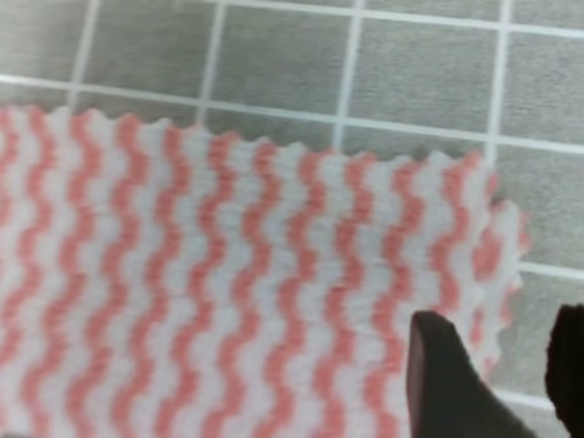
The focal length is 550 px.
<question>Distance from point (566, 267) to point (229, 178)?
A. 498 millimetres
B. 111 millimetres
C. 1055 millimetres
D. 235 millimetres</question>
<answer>B. 111 millimetres</answer>
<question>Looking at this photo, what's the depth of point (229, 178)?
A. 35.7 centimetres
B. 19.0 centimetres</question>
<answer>B. 19.0 centimetres</answer>
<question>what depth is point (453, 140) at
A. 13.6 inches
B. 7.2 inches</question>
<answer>B. 7.2 inches</answer>
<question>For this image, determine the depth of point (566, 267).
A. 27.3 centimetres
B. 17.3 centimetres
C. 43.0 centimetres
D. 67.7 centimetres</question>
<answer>B. 17.3 centimetres</answer>
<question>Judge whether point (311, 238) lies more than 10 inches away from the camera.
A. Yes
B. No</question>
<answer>B. No</answer>
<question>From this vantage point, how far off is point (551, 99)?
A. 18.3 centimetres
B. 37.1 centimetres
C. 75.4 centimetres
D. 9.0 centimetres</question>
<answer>A. 18.3 centimetres</answer>
